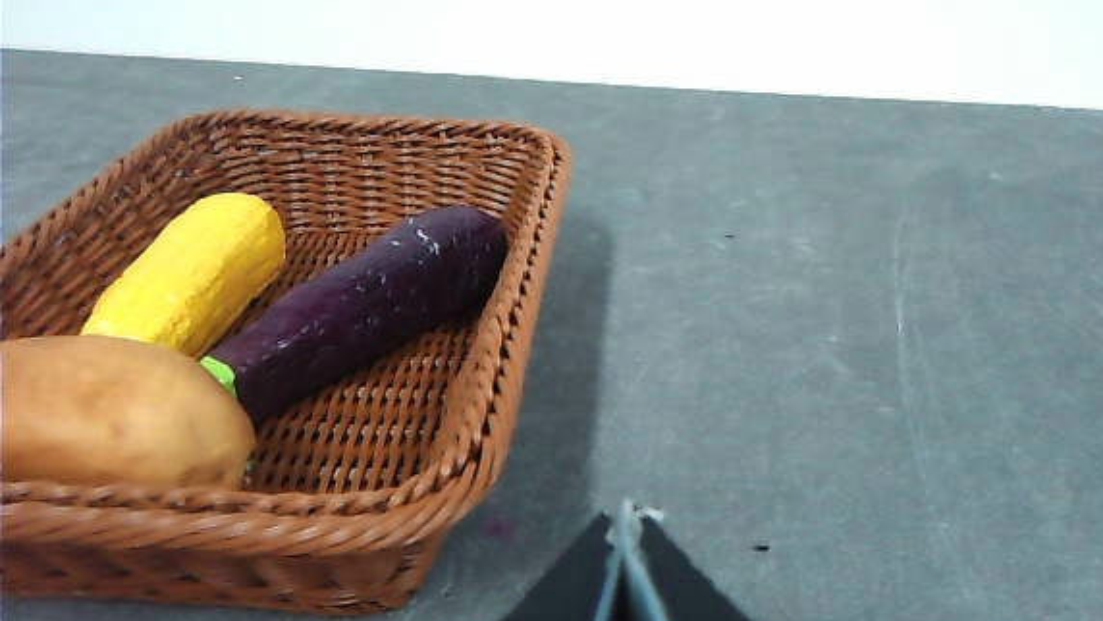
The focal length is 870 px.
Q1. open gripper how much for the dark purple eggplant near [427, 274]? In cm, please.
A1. 3.8

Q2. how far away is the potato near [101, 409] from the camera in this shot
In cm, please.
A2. 23.2

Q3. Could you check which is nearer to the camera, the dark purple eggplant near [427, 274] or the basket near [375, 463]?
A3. basket

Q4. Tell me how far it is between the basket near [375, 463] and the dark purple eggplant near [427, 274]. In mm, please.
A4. 84

